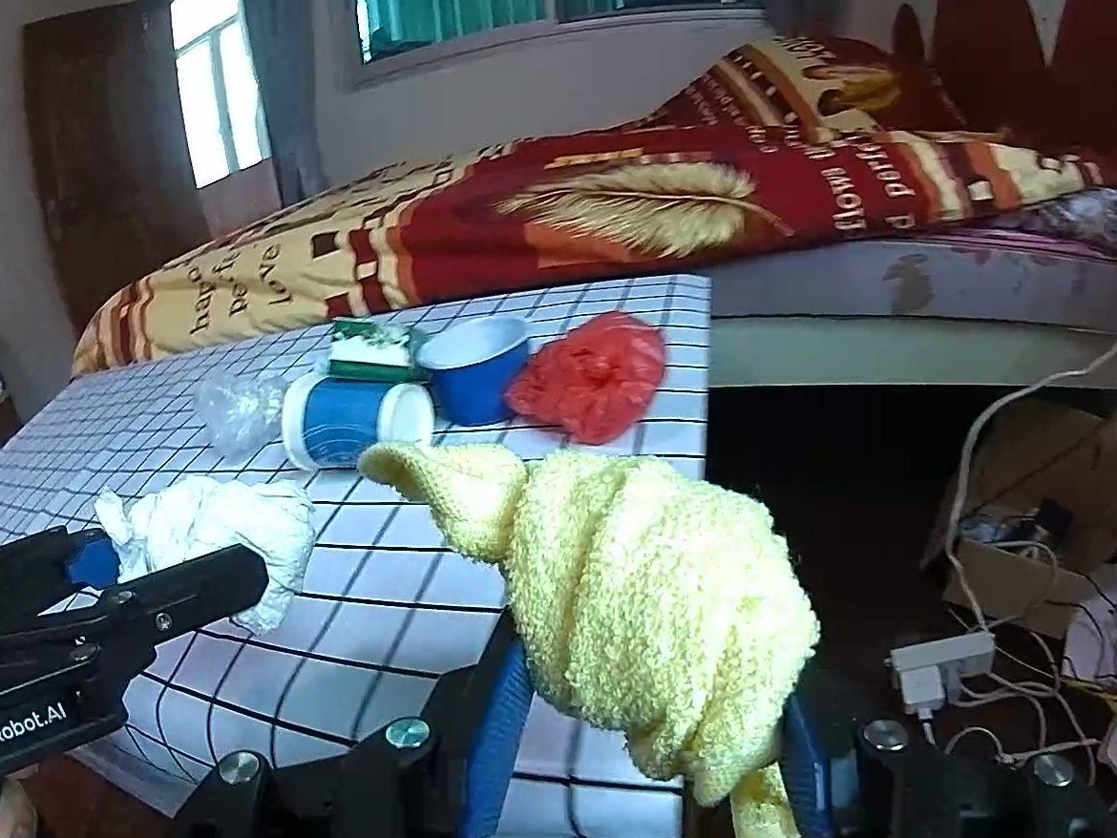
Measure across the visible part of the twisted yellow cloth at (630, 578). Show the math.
Actual size ~ 4.8 cm
Opposite edges: (542, 696), (704, 481)
Size in the image = sqrt((704 - 542)**2 + (696 - 481)**2) = 269 px
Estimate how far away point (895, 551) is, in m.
0.829
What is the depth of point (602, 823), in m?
0.180
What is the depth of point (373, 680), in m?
0.219
